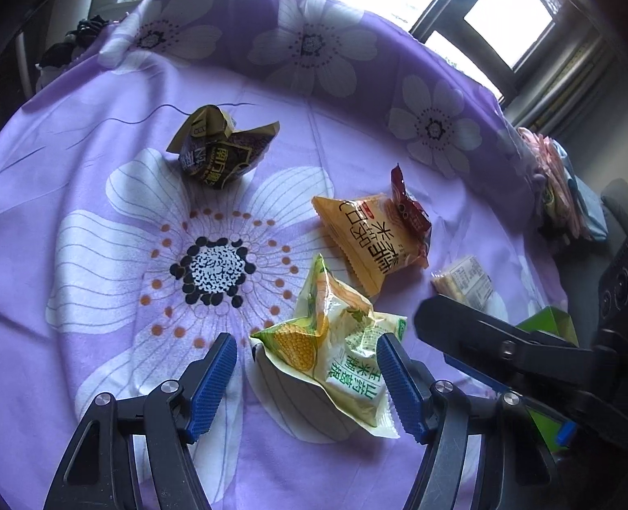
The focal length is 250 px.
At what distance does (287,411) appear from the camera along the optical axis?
11.0 cm

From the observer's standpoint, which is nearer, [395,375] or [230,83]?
[395,375]

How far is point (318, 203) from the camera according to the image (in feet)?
0.61

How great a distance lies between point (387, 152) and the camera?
33.7 centimetres

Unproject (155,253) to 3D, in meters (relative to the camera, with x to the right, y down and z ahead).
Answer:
(-0.091, -0.002, 0.123)

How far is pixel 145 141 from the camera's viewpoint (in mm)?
156

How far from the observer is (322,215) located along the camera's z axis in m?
0.18

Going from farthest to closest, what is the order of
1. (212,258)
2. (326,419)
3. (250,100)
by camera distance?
(250,100), (212,258), (326,419)

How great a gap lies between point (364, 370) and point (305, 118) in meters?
0.29

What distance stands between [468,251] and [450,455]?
0.999 feet

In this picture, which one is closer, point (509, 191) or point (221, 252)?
point (221, 252)

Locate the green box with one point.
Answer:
(552,320)

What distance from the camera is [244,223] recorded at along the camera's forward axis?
167mm

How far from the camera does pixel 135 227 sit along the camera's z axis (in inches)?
4.92

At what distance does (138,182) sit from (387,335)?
18.1 centimetres

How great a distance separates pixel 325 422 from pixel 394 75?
526 mm

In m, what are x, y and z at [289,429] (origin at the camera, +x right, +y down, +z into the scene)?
(-0.012, 0.088, 0.104)

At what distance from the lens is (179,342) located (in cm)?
10.7
